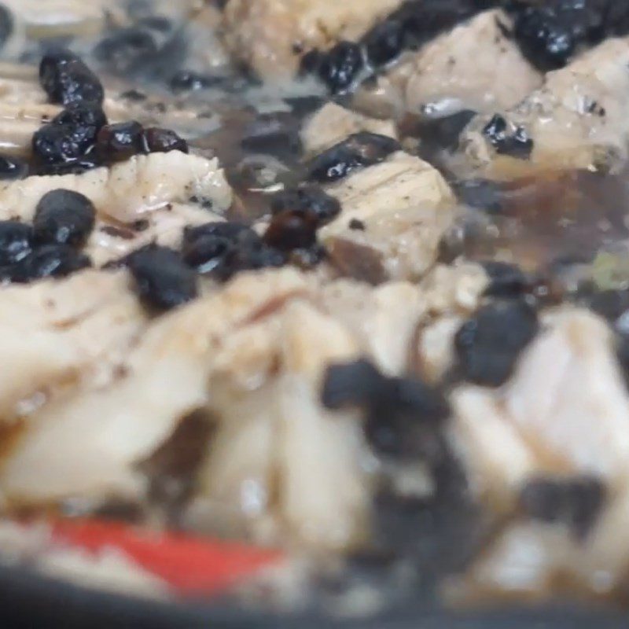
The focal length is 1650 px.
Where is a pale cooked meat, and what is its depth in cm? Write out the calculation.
Position in the image: (292, 424)
Edge pixels: (285, 539), (308, 280)
Size in the image = √((308 − 285)² + (539 − 280)²) = 260 px
Real size ≈ 3.0 cm
Depth = focal length × real size ÷ size in the image = 1650 × 3.0 ÷ 260 = 19.0 cm
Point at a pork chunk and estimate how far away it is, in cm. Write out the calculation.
Position in the image: (463, 71)
Edge pixels: (377, 90), (523, 57)
Size in the image = √((523 − 377)² + (90 − 57)²) = 150 px
Real size ≈ 2.7 cm
Depth = focal length × real size ÷ size in the image = 1650 × 2.7 ÷ 150 = 29.7 cm
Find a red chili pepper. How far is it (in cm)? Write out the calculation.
Position in the image: (171, 554)
Edge pixels: (52, 529), (280, 560)
Size in the image = √((280 − 52)² + (560 − 529)²) = 230 px
Real size ≈ 2.4 cm
Depth = focal length × real size ÷ size in the image = 1650 × 2.4 ÷ 230 = 17.2 cm
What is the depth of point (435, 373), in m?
0.207
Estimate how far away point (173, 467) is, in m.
0.196
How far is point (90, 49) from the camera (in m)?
0.325
